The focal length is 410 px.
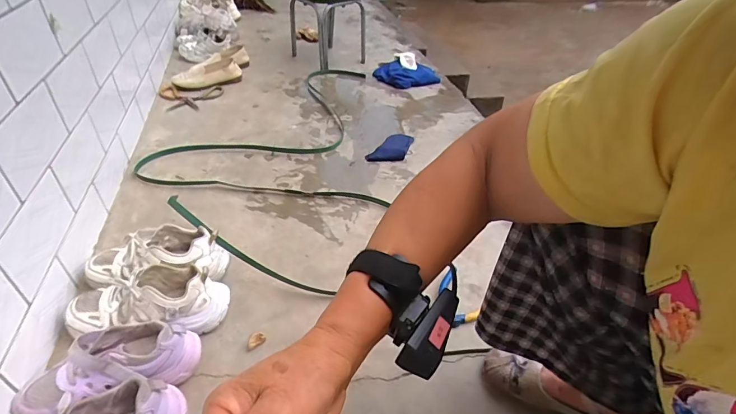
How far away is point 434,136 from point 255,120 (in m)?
0.53

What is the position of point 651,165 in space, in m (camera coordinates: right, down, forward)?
(0.155, -0.023, 0.225)

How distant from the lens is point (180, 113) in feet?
4.01

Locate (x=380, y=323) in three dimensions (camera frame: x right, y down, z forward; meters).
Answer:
(0.009, 0.084, 0.295)

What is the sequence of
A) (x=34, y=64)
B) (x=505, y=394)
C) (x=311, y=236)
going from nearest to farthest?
1. (x=505, y=394)
2. (x=34, y=64)
3. (x=311, y=236)

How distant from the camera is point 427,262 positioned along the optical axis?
1.103 feet

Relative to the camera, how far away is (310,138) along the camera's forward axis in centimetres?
114.5

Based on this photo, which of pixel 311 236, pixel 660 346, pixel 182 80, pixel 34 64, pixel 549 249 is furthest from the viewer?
pixel 182 80

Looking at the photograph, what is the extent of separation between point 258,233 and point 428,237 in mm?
582

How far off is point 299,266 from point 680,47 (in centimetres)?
67.6

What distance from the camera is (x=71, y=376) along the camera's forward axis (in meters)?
0.52

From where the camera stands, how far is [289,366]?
0.834 feet

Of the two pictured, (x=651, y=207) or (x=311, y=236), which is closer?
(x=651, y=207)

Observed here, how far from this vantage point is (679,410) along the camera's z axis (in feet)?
0.88

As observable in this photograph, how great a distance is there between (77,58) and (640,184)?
94.1 cm

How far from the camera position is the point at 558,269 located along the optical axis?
37.2 centimetres

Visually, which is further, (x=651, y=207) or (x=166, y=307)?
(x=166, y=307)

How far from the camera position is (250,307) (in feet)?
2.29

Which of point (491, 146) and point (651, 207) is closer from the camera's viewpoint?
point (651, 207)

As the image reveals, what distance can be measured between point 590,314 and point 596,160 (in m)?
0.18

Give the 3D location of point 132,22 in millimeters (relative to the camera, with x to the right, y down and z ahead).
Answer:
(-668, -525, 1165)

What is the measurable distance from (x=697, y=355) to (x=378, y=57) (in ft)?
5.10

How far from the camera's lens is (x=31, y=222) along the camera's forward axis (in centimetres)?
59.7
